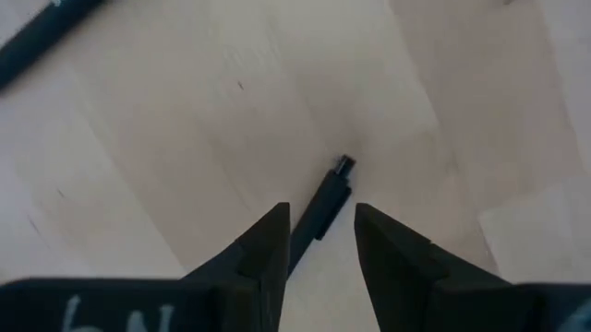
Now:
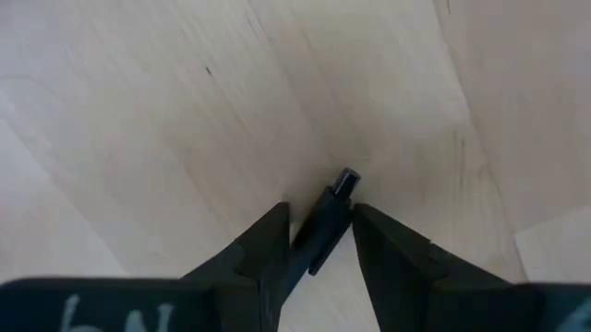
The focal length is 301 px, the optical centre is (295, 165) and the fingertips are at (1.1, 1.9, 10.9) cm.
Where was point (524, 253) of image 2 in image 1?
[486, 232]
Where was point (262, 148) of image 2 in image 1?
[280, 142]
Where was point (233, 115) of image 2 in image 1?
[258, 117]
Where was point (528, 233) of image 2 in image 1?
[489, 216]
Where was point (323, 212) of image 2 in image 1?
[327, 189]
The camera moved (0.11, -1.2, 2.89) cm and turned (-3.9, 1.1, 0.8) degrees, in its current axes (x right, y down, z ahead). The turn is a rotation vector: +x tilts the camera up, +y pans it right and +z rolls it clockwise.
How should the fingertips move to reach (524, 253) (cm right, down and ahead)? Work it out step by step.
In image 1: (486, 232)
Lens distortion: small
With the camera's turn undone = (486, 232) rotated by (3.9, -1.1, -0.8) degrees = (476, 208)
Parallax in x = 476 − 524 = -48 px
Pixels from centre = 476 − 295 = 181 px
Depth = (focal length × move right − pixels from centre × move ahead) ÷ parallax = (301 × 0.11 − 181 × 2.89) ÷ (-48) = (33.11 − 523.09) ÷ (-48) = -489.98 ÷ (-48) = 10.2 cm
Right of the camera = (x − centre x) × depth ÷ focal length = (524 − 295) × 10.2 ÷ 301 = 7.8 cm
Down from the camera = (y − centre y) × depth ÷ focal length = (253 − 165) × 10.2 ÷ 301 = 3.0 cm
From the fingertips = (right, down, depth) − fingertips = (7.8, 3.0, 10.2) − (1.1, 1.9, 10.9) = (6.7, 1.1, -0.7) cm
Between the fingers? no
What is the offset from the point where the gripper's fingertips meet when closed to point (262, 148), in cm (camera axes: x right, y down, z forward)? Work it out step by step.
In image 1: (280, 142)
Lens distortion: small
With the camera's turn undone = (280, 142) rotated by (3.9, -1.1, -0.8) degrees = (274, 121)
Parallax in y = 121 − 148 = -27 px
Pixels from centre = 121 − 165 = -44 px
Depth = (focal length × move down − pixels from centre × move ahead) ÷ parallax = (301 × (-1.2) − (-44) × 2.89) ÷ (-27) = (-361.2 − (-127.16)) ÷ (-27) = -234.04 ÷ (-27) = 8.7 cm
Right of the camera = (x − centre x) × depth ÷ focal length = (262 − 295) × 8.7 ÷ 301 = -1.0 cm
Down from the camera = (y − centre y) × depth ÷ focal length = (148 − 165) × 8.7 ÷ 301 = -0.5 cm
From the fingertips = (right, down, depth) − fingertips = (-1.0, -0.5, 8.7) − (1.1, 1.9, 10.9) = (-2.1, -2.4, -2.2) cm
Between the fingers? no
